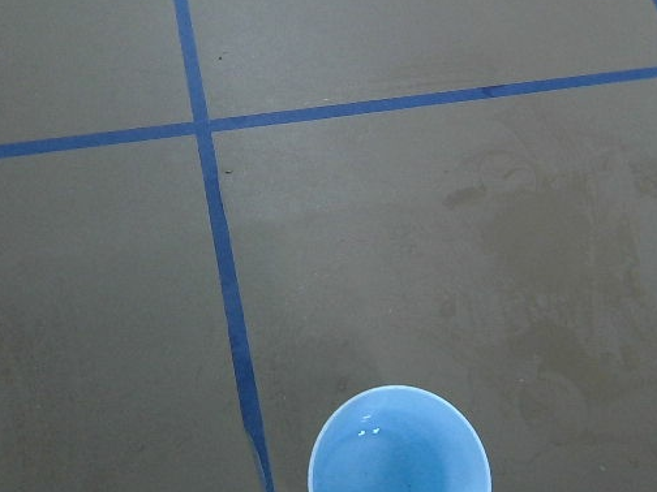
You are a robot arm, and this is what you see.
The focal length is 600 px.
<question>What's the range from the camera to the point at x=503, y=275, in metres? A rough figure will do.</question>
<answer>Maybe 0.39 metres.</answer>
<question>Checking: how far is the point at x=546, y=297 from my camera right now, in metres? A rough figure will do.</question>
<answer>It's roughly 0.38 metres from the lens.</answer>
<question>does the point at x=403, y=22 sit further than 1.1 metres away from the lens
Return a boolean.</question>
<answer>False</answer>
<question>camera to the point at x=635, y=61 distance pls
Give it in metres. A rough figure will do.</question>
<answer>About 0.48 metres from the camera.</answer>
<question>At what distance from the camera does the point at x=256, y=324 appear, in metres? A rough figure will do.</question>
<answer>I'd say 0.35 metres.</answer>
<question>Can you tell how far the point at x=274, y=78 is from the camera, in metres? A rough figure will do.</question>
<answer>It's 0.43 metres away.</answer>
